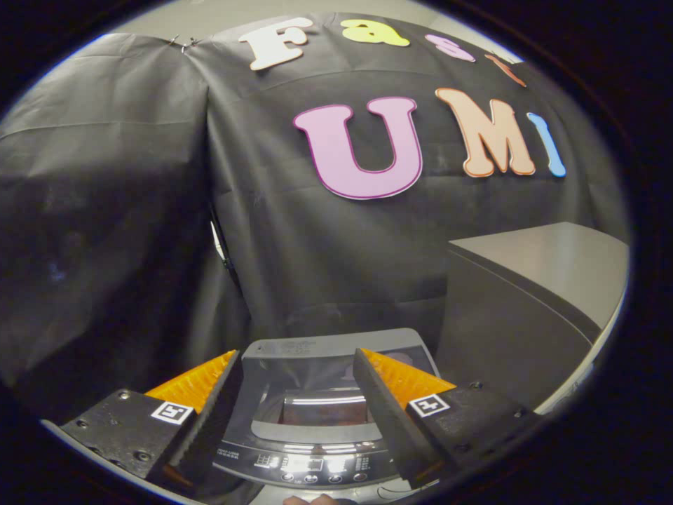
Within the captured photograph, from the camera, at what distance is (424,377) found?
0.099 metres

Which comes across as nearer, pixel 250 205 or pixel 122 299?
pixel 122 299

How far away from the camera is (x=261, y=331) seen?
0.451 meters

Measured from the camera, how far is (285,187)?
0.393 metres

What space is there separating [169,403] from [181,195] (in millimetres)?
403

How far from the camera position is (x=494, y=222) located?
400 mm

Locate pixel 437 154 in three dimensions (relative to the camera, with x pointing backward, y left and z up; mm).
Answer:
(-360, -193, 205)

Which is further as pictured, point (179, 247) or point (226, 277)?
point (226, 277)

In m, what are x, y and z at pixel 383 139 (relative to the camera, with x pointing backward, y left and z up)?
(-0.358, -0.090, 0.227)

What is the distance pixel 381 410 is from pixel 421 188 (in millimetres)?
398

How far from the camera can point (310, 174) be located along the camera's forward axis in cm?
38.9

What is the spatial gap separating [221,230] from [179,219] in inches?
3.83

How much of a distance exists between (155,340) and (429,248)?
531 millimetres

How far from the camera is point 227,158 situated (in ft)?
1.173

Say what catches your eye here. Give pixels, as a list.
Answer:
- control panel [308,463]
- small toy washing machine [303,421]
- grey cabinet [535,295]

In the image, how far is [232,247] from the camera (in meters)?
0.414

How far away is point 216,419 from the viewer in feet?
0.215

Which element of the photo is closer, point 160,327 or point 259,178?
point 160,327
